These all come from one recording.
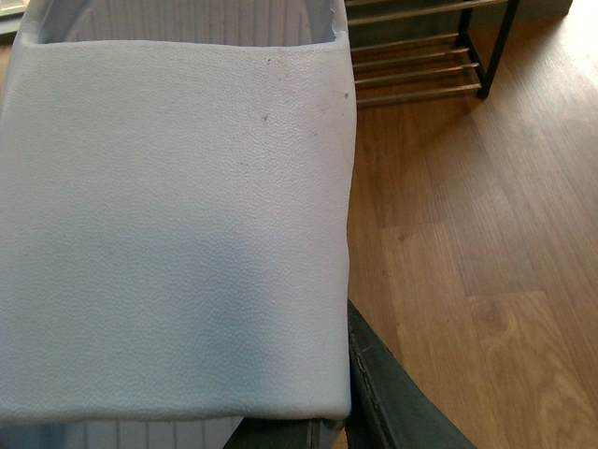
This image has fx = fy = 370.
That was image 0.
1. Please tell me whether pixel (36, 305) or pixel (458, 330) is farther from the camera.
pixel (458, 330)
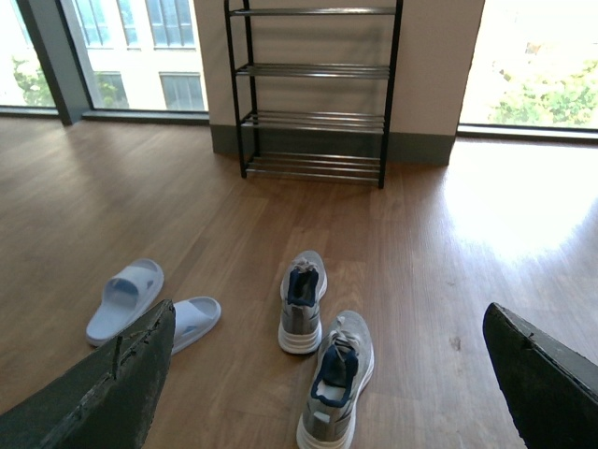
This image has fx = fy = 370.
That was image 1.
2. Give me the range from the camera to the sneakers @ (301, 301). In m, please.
0.669 m
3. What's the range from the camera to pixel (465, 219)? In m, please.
1.120 m
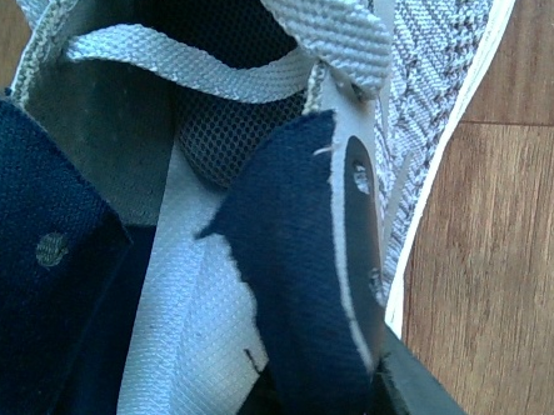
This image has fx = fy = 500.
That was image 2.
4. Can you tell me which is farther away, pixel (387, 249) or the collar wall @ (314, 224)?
pixel (387, 249)
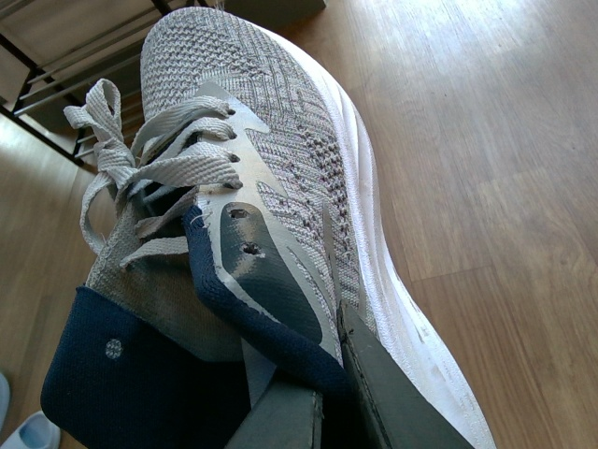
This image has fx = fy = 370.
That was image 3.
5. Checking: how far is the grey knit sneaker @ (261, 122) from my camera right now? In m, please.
0.131 m
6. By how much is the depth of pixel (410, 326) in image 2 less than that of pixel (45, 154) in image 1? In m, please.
1.424 m
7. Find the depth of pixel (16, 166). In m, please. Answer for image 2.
0.066 m
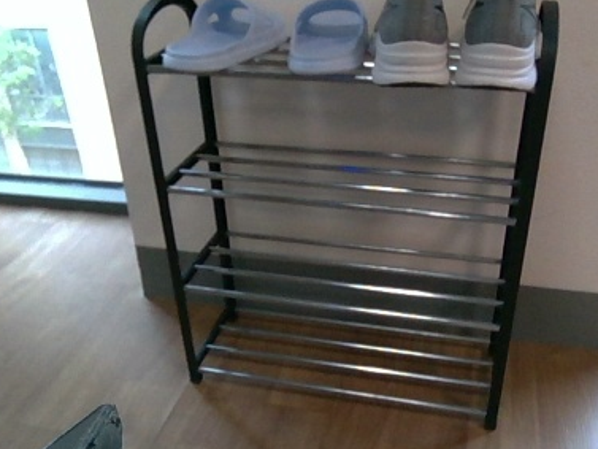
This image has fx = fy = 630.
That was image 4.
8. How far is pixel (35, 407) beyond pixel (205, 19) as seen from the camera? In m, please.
0.215 m
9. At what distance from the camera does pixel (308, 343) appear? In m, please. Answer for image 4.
1.129 m
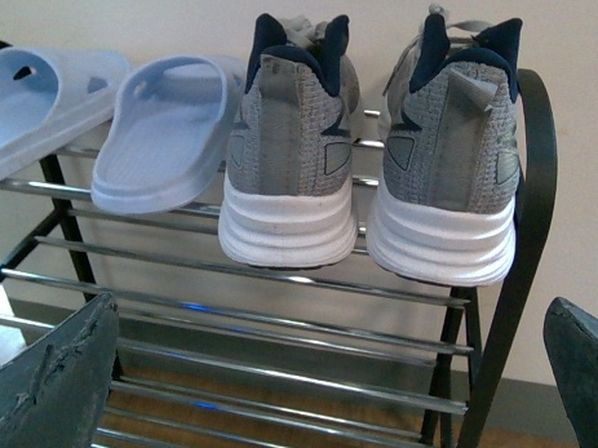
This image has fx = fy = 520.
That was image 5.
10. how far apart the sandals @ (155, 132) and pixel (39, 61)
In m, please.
0.153 m
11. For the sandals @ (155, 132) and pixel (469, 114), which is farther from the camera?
the sandals @ (155, 132)
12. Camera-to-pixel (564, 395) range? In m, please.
0.095 m
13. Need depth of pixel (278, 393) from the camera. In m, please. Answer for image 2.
0.066 m
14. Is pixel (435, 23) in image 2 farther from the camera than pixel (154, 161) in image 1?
no
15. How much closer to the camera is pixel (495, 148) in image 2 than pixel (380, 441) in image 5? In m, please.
0.500 m
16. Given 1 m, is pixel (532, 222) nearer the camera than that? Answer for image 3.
yes
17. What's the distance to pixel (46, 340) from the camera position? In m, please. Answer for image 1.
0.758 m
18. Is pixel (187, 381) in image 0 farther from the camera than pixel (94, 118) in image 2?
no
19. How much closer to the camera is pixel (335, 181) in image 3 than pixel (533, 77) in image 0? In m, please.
0.591 m
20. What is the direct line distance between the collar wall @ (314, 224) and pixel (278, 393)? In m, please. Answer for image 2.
0.023 m
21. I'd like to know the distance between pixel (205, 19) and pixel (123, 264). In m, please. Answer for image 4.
0.763 m
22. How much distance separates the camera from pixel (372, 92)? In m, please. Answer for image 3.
0.741 m
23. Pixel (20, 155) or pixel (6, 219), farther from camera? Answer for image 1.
pixel (20, 155)
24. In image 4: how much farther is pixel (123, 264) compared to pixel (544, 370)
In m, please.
0.412 m
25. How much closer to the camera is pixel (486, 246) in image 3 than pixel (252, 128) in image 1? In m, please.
0.992 m
